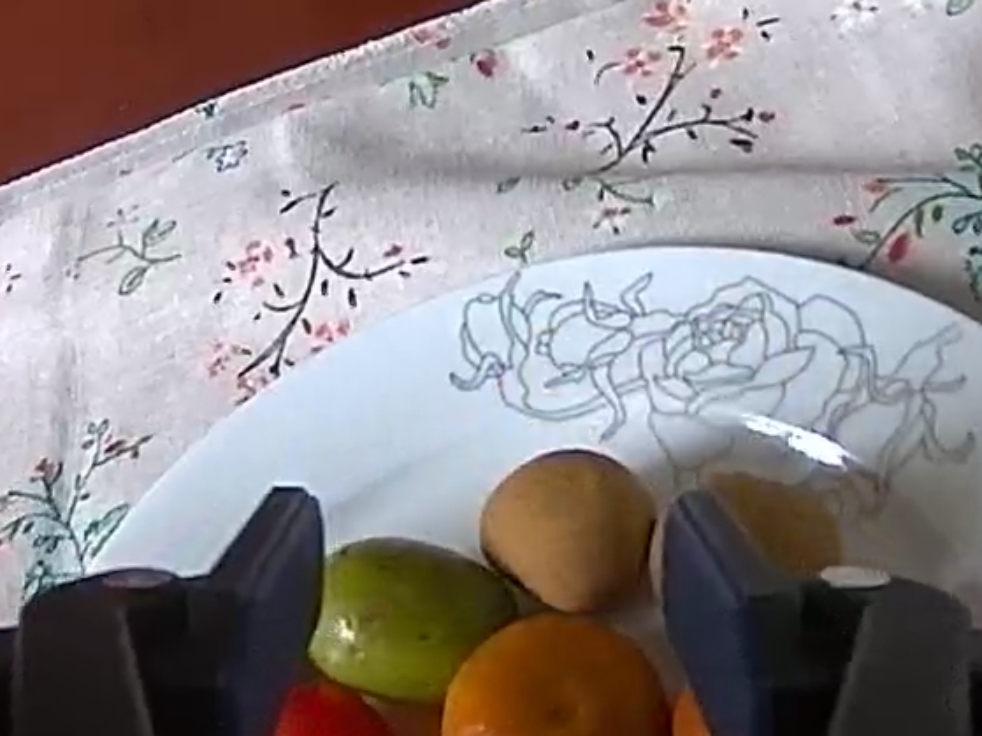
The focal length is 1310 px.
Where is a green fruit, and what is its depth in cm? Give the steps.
Pixel: (413, 613)
Edge pixels: (410, 704), (439, 546)
Apparent size = √((439 - 410)² + (704 - 546)²) = 161 px
Physical size ≈ 2.6 cm
Distance from the camera = focal length · physical size / apparent size = 1310 · 2.6 / 161 = 21.2 cm
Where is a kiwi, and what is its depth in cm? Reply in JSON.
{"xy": [564, 531], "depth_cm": 19.6}
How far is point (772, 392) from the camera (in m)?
0.22
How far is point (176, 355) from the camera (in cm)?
29.1
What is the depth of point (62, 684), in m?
0.08
